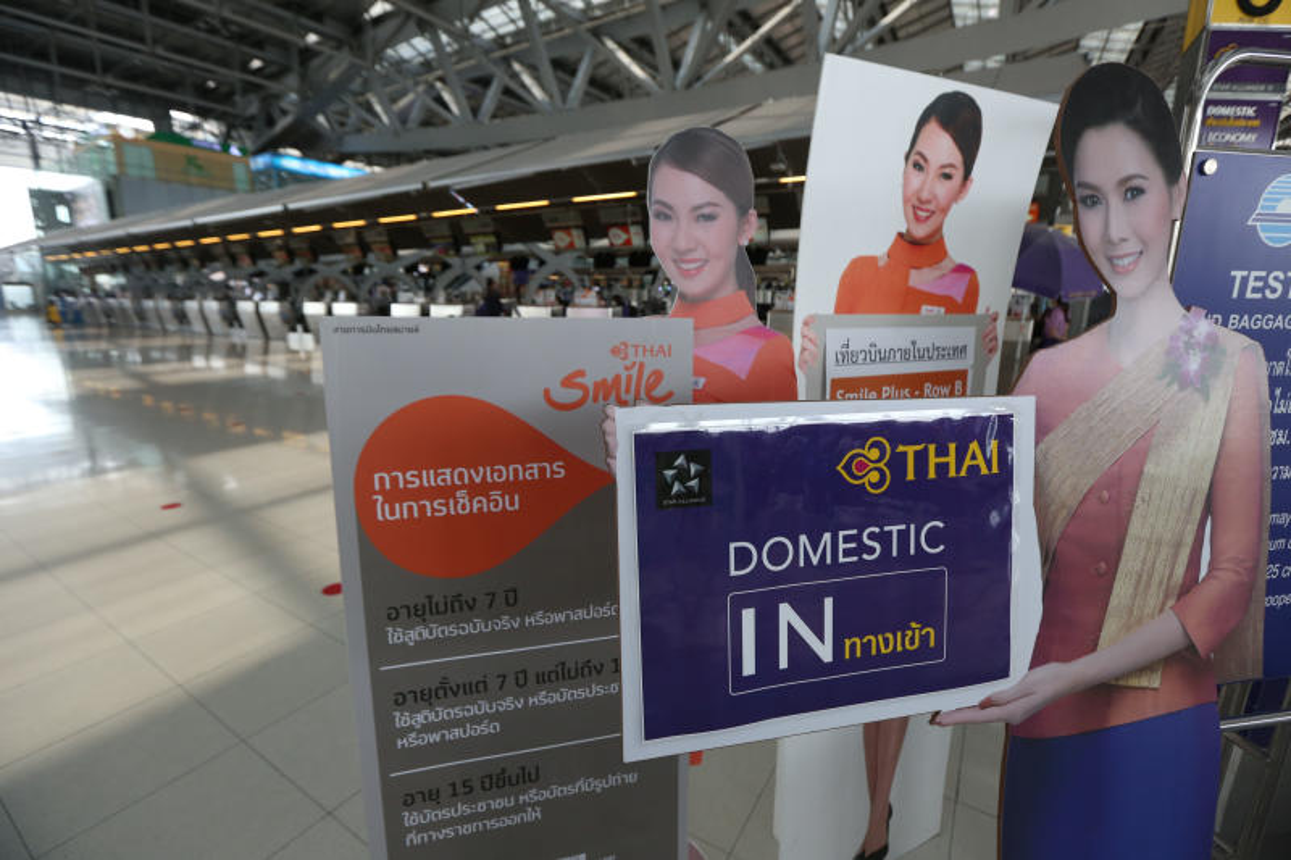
1. What distance separates the female flight attendant cutout at 712,270 from the camera?
Options: 52.2 in | 26.1 in | 36.9 in
52.2 in
2. Say the depth of the thai text poster at 493,581.
Options: 16.6 in | 25.3 in | 38.5 in
38.5 in
